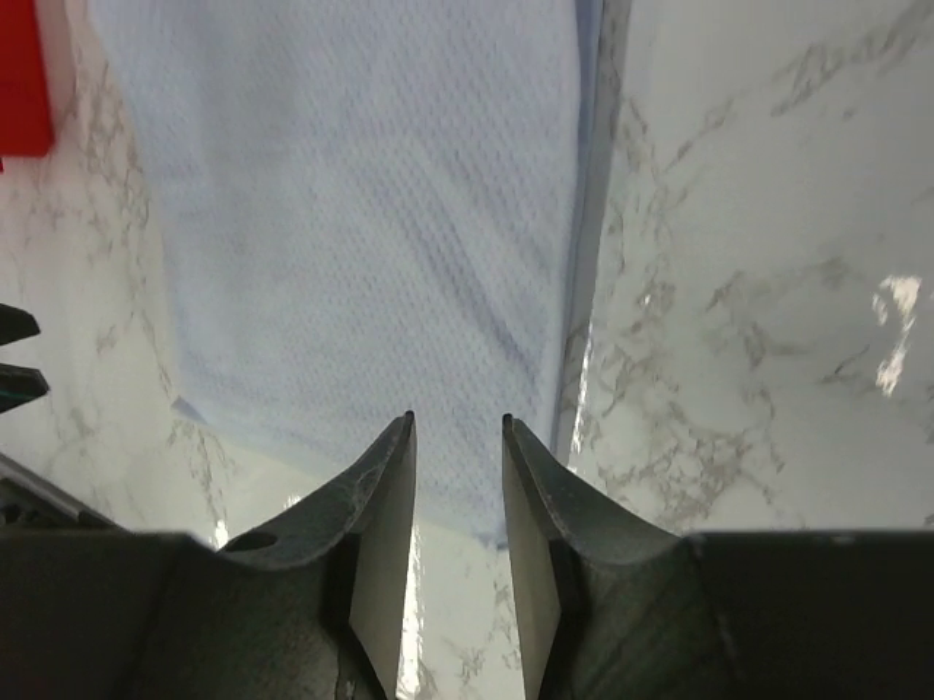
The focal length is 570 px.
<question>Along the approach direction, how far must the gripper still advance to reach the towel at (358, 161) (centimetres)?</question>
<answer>roughly 13.3 centimeters</answer>
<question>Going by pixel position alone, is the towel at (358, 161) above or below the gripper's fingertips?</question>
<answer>above</answer>
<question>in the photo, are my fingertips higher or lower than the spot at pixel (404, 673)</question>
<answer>higher</answer>
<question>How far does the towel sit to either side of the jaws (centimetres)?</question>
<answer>4.1 centimeters left</answer>
